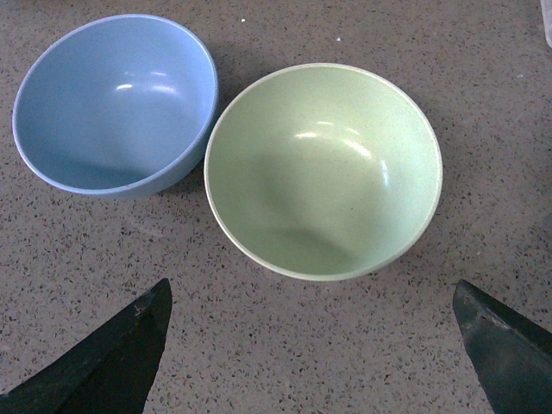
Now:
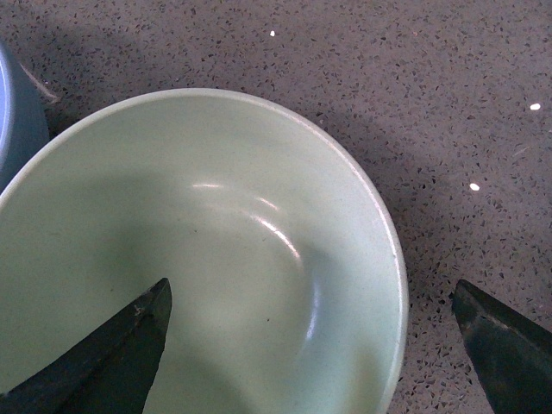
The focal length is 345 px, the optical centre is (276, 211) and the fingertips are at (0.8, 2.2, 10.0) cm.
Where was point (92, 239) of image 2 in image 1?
[247, 158]
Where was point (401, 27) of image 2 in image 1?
[425, 30]
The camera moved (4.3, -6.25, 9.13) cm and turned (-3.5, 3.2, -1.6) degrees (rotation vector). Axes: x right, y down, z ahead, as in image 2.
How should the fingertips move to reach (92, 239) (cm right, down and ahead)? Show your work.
Same point in image 1: (247, 158)
Lens distortion: small
With the camera's turn undone = (247, 158) rotated by (3.5, -3.2, 1.6) degrees = (229, 135)
Shift in x = 229 - 92 = 137 px
Pixels from centre = 229 - 276 = -47 px
Depth = (focal length · move right - pixels from centre · move ahead) / shift = (345 · 4.3 - (-47) · 9.13) / 137 = (1483.5 - (-429.11)) / 137 = 1912.61 / 137 = 14.0 cm
Right of the camera = (x - centre x) · depth / focal length = (92 - 276) · 14.0 / 345 = -7.5 cm
Down from the camera = (y - centre y) · depth / focal length = (239 - 211) · 14.0 / 345 = 1.1 cm
Offset = (right, down, depth) - fingertips = (-7.5, 1.1, 14.0) - (0.8, 2.2, 10.0) = (-8.3, -1.1, 4.0) cm
Would the fingertips close on that exact spot? no
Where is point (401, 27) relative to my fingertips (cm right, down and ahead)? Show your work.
Same point in image 1: (425, 30)
Lens distortion: small, but the shift is too small to rely on once the turn is undone
Depth by eye ≈ 19.0 cm
Right of the camera ≈ 7.0 cm
Down from the camera ≈ -10.3 cm
Offset = (right, down, depth) - fingertips = (7.0, -10.3, 19.0) - (0.8, 2.2, 10.0) = (6.2, -12.5, 9.0) cm
Would the fingertips close on that exact spot? no
